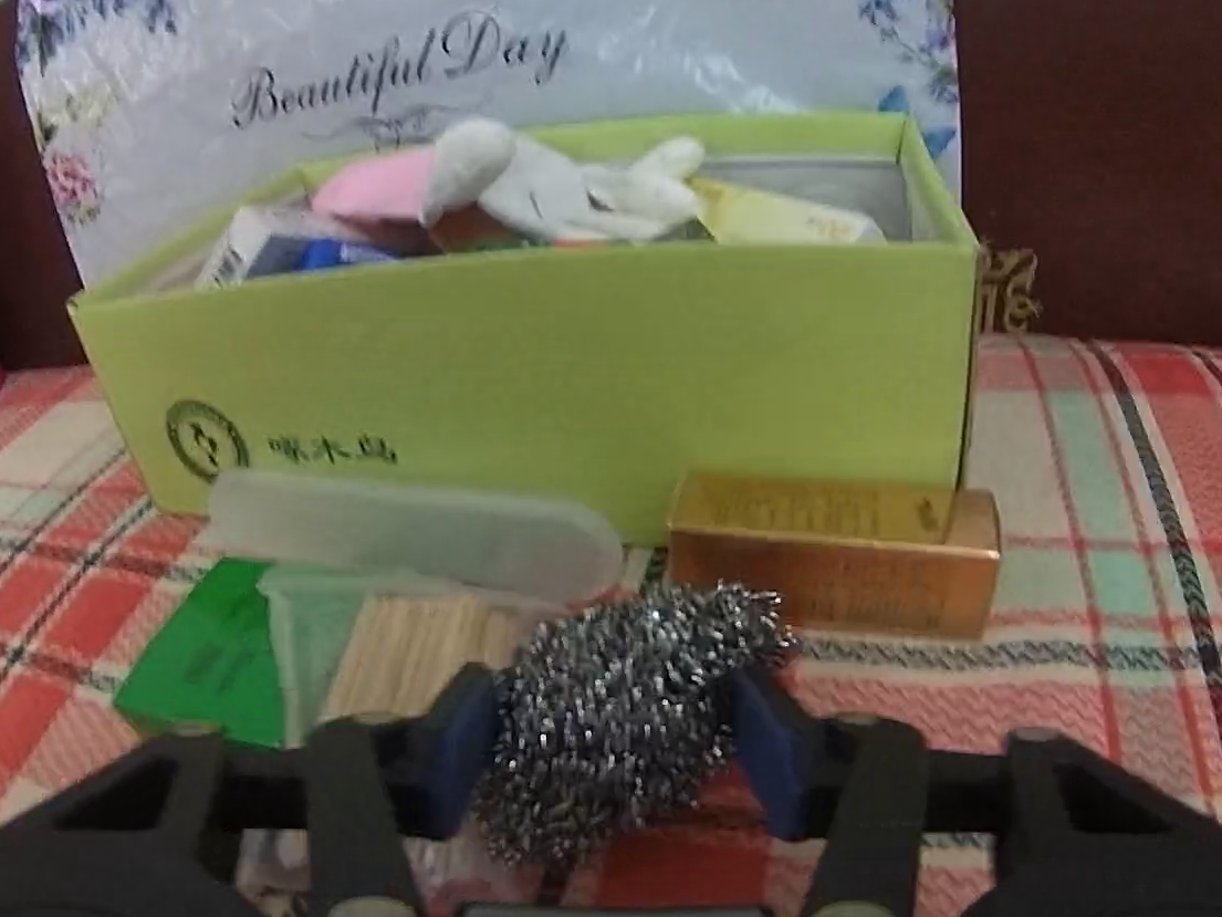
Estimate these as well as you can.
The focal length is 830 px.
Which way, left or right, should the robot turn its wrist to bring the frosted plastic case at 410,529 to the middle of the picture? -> left
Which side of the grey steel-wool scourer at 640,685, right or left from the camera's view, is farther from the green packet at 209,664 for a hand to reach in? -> right
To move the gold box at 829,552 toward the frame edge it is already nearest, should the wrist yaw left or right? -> left
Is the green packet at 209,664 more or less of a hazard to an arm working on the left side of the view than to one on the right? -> more
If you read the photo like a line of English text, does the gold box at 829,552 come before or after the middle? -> after
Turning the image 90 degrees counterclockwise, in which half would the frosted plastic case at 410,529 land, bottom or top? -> bottom
